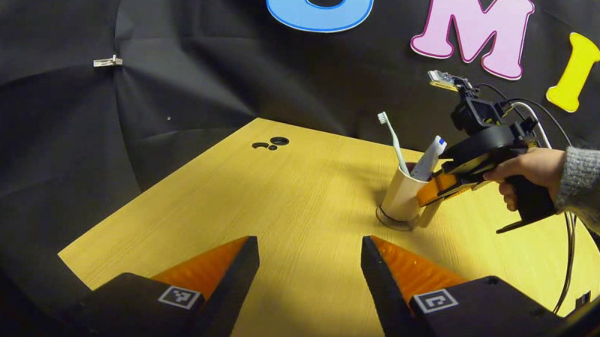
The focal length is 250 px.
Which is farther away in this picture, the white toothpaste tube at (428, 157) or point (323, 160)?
Point (323, 160).

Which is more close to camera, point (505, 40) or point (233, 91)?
Point (505, 40).

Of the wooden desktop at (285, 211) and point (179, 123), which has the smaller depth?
The wooden desktop at (285, 211).

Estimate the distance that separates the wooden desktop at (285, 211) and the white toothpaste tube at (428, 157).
282 mm.

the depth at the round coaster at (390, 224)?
435 mm.

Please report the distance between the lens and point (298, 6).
501 mm.

